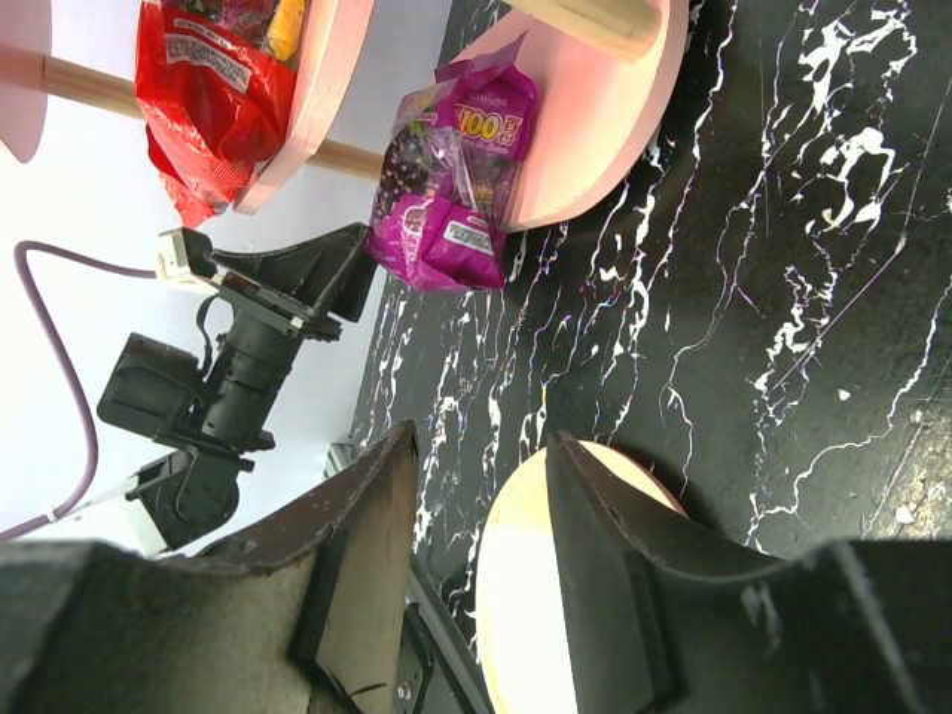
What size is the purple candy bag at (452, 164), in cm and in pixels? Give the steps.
Actual size ≈ 16.1 cm
Edge pixels: (431, 289), (471, 60)
Size in pixels = sqrt((471 - 431)^2 + (289 - 60)^2) = 232 px
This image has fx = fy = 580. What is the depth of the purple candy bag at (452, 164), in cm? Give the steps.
Distance = focal length * actual size / size in pixels = 580 * 16.1 / 232 = 40.2 cm
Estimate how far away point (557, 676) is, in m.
0.35
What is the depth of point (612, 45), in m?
0.31
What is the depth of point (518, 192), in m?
0.42
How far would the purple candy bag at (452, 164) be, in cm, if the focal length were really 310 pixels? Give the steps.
Distance = focal length * actual size / size in pixels = 310 * 16.1 / 232 = 21.5 cm
